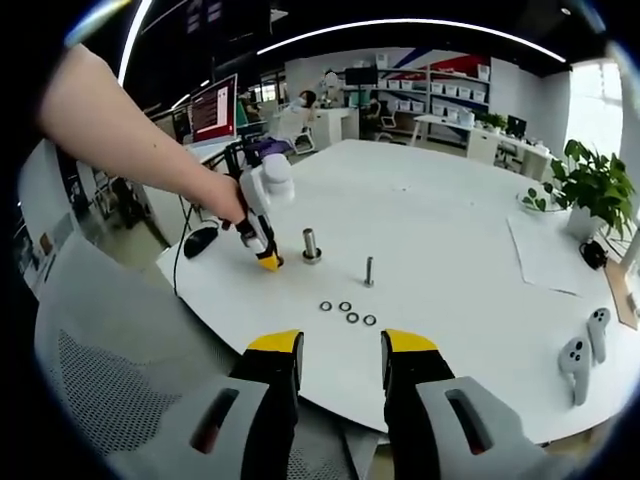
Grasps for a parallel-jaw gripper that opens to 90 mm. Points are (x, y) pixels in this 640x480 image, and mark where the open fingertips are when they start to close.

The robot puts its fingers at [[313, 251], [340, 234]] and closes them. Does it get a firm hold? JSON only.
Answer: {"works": false, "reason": "slips"}

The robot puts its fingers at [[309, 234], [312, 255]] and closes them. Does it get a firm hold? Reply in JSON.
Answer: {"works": true}

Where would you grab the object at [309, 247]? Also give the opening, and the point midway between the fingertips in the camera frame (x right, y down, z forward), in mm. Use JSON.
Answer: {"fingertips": [[299, 252], [321, 237]], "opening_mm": 53, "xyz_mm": [-39, 6, 384]}

